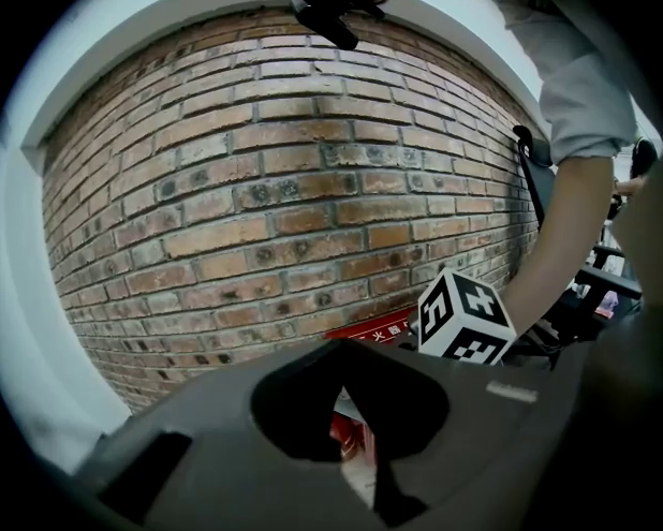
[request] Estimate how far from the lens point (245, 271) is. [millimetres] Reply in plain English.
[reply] The depth of point (245, 271) is 308 mm.
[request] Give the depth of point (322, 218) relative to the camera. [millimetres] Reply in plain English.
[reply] The depth of point (322, 218) is 315 mm.
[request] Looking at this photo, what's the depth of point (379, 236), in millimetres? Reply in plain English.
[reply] The distance between the lens and point (379, 236) is 350 mm.
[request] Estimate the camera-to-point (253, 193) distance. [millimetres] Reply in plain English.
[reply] Point (253, 193) sits 276 mm from the camera.
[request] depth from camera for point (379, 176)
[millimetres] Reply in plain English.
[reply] The distance from the camera to point (379, 176) is 316 mm.
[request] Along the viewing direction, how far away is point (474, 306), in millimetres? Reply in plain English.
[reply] The distance between the lens and point (474, 306) is 101 mm.
